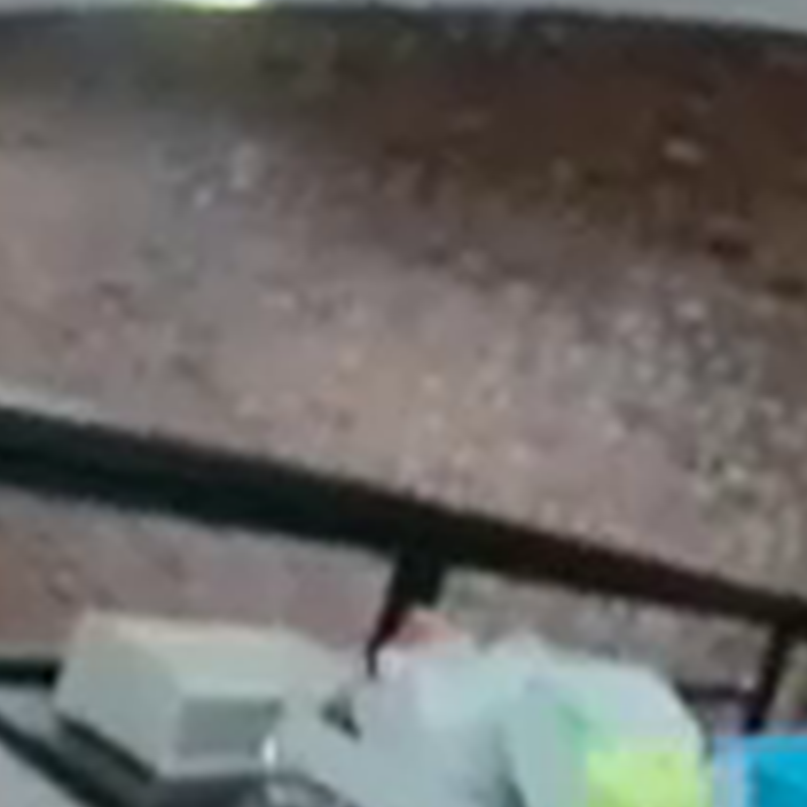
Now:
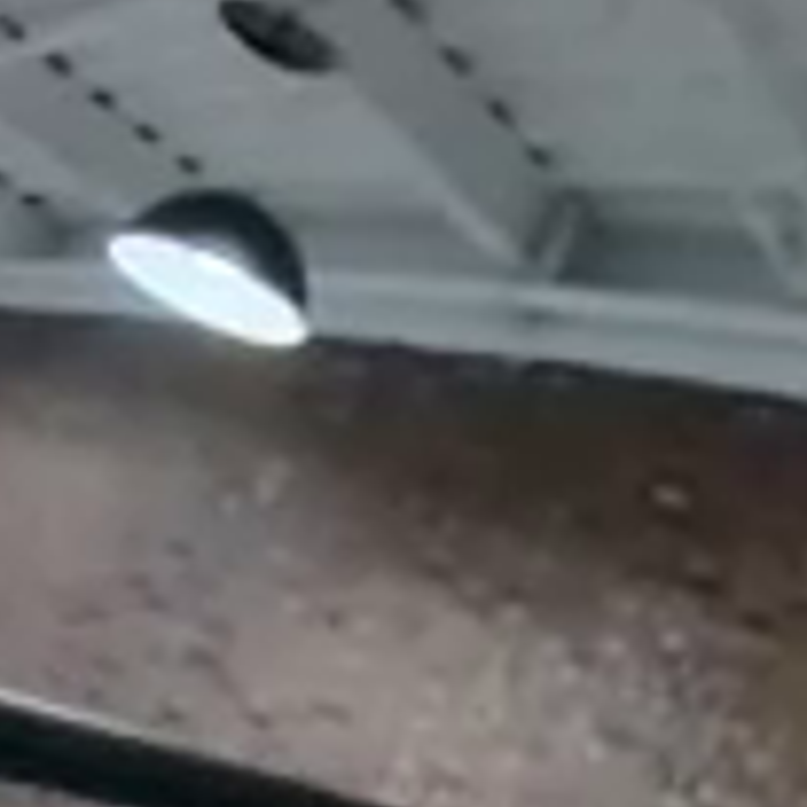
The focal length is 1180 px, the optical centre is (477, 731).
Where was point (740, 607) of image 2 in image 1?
[765, 270]
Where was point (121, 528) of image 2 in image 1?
[90, 238]
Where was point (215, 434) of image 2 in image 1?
[181, 126]
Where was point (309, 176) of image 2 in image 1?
out of view
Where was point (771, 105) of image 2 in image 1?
out of view
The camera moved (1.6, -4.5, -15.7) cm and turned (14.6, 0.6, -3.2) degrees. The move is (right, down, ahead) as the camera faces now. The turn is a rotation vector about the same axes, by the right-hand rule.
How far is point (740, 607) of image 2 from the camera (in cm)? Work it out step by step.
Same point in image 1: (765, 270)
Lens distortion: too large to triangulate
Depth ≈ 321.3 cm
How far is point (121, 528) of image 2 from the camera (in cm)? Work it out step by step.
Same point in image 1: (90, 238)
Lens distortion: too large to triangulate
Depth ≈ 486.4 cm
